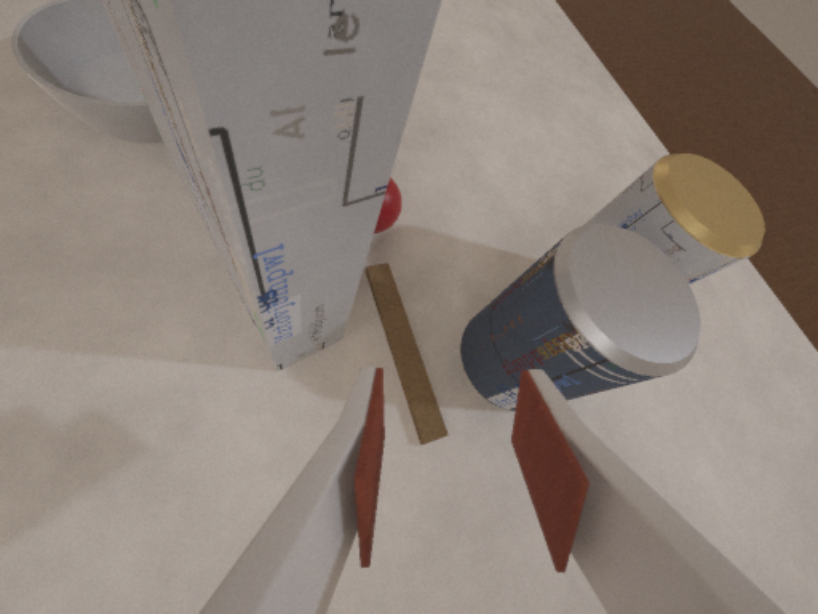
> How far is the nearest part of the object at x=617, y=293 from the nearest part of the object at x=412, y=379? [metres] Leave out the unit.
0.027
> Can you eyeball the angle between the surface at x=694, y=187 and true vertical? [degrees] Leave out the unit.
90
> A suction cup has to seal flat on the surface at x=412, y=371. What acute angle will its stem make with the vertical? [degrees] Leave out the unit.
0
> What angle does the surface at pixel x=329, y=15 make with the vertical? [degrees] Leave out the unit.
0
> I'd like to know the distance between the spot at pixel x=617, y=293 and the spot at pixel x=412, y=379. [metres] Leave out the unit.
0.120
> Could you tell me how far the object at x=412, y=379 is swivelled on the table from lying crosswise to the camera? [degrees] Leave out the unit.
71
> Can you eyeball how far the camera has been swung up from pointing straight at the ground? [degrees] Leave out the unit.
29
